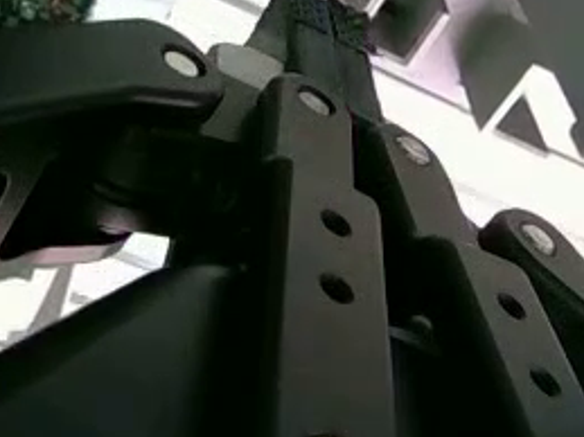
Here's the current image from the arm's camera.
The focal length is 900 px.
Query: Which is nearer in depth, point (305, 260) or point (553, 244)?
Result: point (305, 260)
Query: Which is nearer in depth, point (215, 7) or point (107, 100)?
Result: point (107, 100)
Query: Which is nearer in depth, point (350, 95) or point (470, 28)?
Result: point (350, 95)
Query: What distance separates point (350, 95) from point (305, 260)?
Result: 5.4cm
Query: How far is point (264, 167) from me, looking through this camera?
Result: 10.1cm
Query: what is distance between point (553, 244) and point (215, 7)
Result: 28.1cm
Query: dist point (470, 28) to point (107, 100)?
Result: 30.6cm
